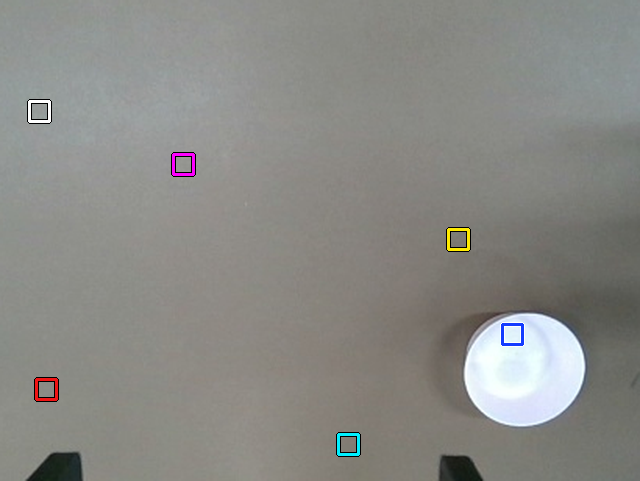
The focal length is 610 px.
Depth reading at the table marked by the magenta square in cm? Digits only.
62.3

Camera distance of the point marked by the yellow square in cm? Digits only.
63.2

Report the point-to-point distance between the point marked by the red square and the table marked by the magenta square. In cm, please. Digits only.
30.0

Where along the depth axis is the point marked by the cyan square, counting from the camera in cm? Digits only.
66.8

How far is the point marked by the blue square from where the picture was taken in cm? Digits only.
64.2

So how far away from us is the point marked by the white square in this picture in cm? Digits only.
61.6

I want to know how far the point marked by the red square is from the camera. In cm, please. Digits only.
66.1

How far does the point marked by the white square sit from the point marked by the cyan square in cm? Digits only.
48.5

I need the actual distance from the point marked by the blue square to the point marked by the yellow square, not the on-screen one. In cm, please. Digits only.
11.8

